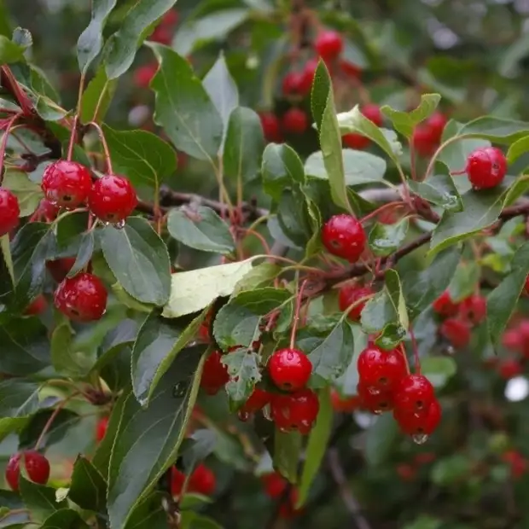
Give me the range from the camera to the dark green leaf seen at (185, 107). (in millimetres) 353 millimetres
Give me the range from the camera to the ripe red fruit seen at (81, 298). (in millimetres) 298 millimetres
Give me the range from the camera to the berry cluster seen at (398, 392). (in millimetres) 303 millimetres
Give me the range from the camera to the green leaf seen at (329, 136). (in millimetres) 296 millimetres
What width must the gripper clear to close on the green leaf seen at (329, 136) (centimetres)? 1.3 centimetres
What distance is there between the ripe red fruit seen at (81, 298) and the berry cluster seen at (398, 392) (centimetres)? 7.7 centimetres
